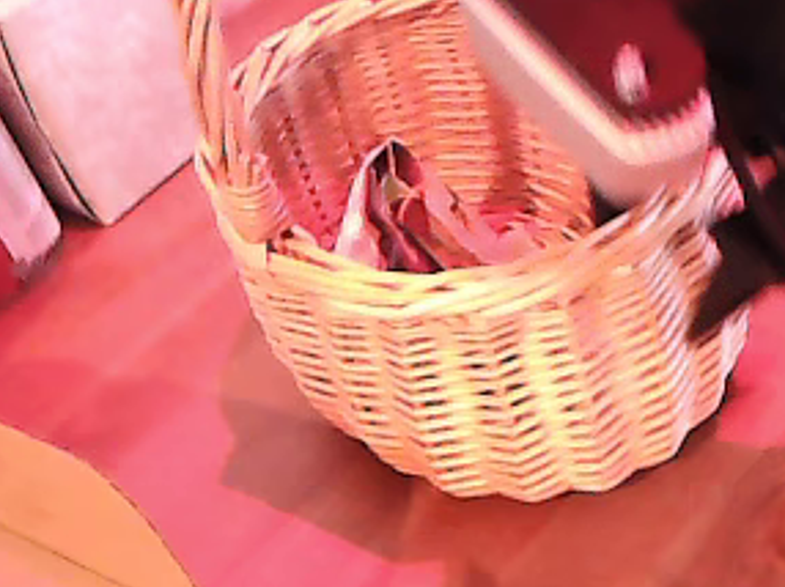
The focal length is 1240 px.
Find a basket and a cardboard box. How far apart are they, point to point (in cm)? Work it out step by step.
Basket: at (544, 374), depth ~ 40.8 cm
Cardboard box: at (69, 37), depth ~ 60.5 cm
Offset across the image ~ 28.3 cm
Depth offset = 60.5 - 40.8 = 19.7 cm
Total distance = sqrt(offset across the image**2 + depth offset**2) = sqrt(28.3**2 + 19.7**2) = 34.5 cm
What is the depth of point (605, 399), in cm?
42.0
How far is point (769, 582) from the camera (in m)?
0.438
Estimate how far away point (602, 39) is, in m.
0.272
